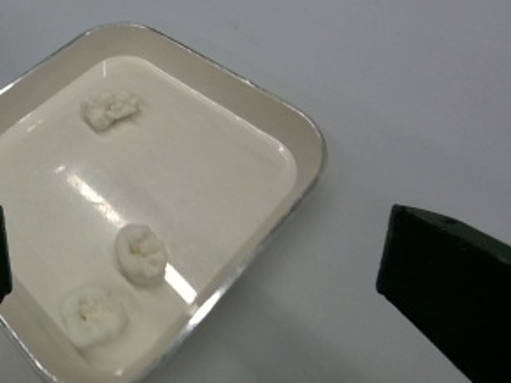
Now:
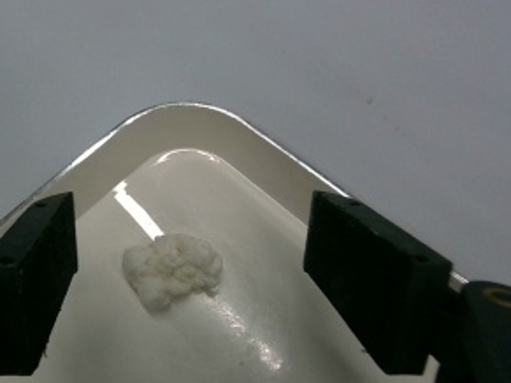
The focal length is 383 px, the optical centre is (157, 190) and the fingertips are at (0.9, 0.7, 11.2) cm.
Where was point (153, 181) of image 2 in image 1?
[101, 73]
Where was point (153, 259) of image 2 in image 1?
[98, 99]
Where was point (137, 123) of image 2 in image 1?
[91, 36]
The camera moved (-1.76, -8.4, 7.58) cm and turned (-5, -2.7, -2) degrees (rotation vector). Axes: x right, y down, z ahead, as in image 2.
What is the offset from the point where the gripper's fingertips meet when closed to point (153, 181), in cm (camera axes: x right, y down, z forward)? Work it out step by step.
Same point in image 1: (101, 73)
Lens distortion: small
Corrected for the turn = (101, 73) rotated by (5, 2.7, 2) degrees = (123, 34)
Shift in y = 34 - 181 = -147 px
Pixels from centre = 34 - 190 = -156 px
Depth = (focal length * move down - pixels from centre * move ahead) / shift = (383 * (-8.4) - (-156) * 7.58) / (-147) = (-3217.2 - (-1182.48)) / (-147) = -2034.72 / (-147) = 13.8 cm
Right of the camera = (x - centre x) * depth / focal length = (153 - 157) * 13.8 / 383 = -0.1 cm
Down from the camera = (y - centre y) * depth / focal length = (181 - 190) * 13.8 / 383 = -0.3 cm
From the fingertips = (right, down, depth) - fingertips = (-0.1, -0.3, 13.8) - (0.9, 0.7, 11.2) = (-1.0, -1.0, 2.6) cm
Between the fingers? no
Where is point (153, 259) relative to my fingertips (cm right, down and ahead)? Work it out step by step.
Same point in image 1: (98, 99)
Lens distortion: small
Corrected for the turn = (98, 99) rotated by (5, 2.7, 2) degrees = (119, 62)
Shift in y = 62 - 259 = -197 px
Pixels from centre = 62 - 190 = -128 px
Depth = (focal length * move down - pixels from centre * move ahead) / shift = (383 * (-8.4) - (-128) * 7.58) / (-197) = (-3217.2 - (-970.24)) / (-197) = -2246.96 / (-197) = 11.4 cm
Right of the camera = (x - centre x) * depth / focal length = (153 - 157) * 11.4 / 383 = -0.1 cm
Down from the camera = (y - centre y) * depth / focal length = (259 - 190) * 11.4 / 383 = 2.1 cm
From the fingertips = (right, down, depth) - fingertips = (-0.1, 2.1, 11.4) - (0.9, 0.7, 11.2) = (-1.0, 1.4, 0.2) cm
Between the fingers? maybe
